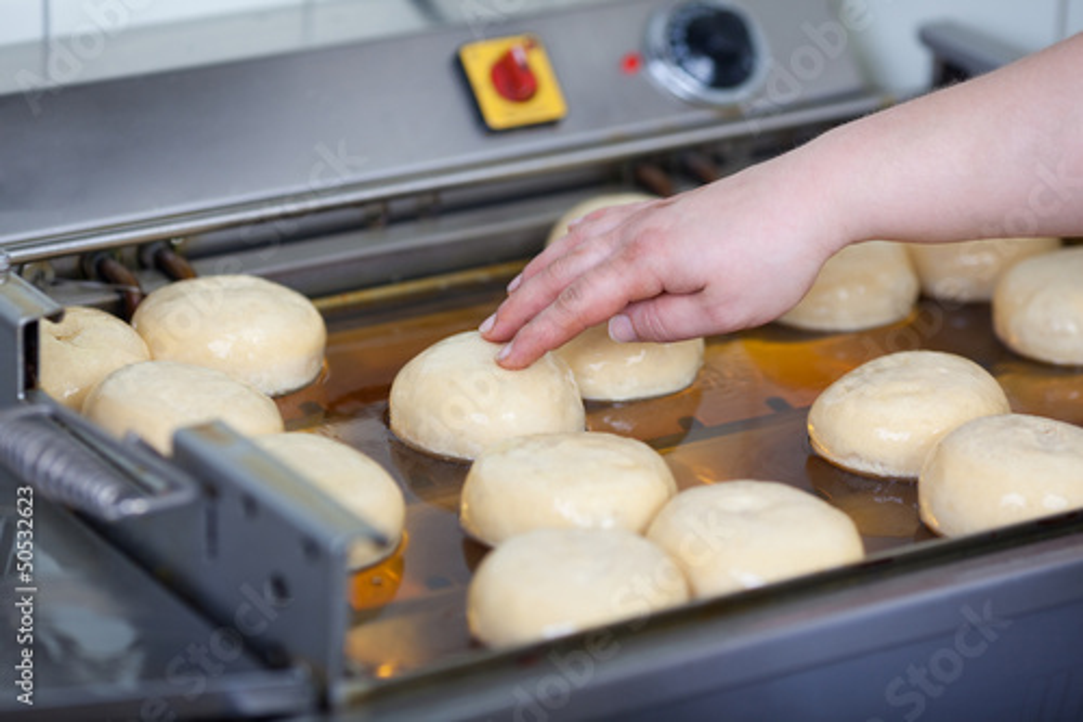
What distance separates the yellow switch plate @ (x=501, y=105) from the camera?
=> 1.147 meters
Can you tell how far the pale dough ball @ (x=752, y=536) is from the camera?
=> 0.872 meters
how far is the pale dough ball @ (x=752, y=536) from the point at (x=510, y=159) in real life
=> 0.347 meters
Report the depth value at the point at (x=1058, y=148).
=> 0.927 meters
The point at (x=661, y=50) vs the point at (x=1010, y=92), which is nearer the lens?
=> The point at (x=1010, y=92)
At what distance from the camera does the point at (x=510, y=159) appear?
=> 1.141 meters
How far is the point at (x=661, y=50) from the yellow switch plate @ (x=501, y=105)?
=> 0.112 meters
